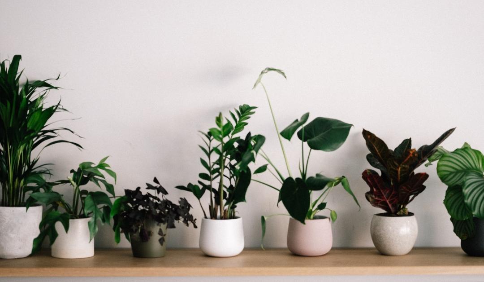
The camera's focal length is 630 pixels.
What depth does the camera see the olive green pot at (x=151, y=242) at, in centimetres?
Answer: 192.5 centimetres
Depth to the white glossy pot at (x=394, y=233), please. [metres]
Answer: 1.959 metres
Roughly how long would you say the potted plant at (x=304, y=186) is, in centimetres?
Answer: 58.1 centimetres
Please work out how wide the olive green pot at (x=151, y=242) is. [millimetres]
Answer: 123 millimetres
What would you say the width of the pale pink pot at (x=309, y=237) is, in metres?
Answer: 0.140 metres
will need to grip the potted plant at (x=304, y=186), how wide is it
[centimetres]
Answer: 28.4 centimetres
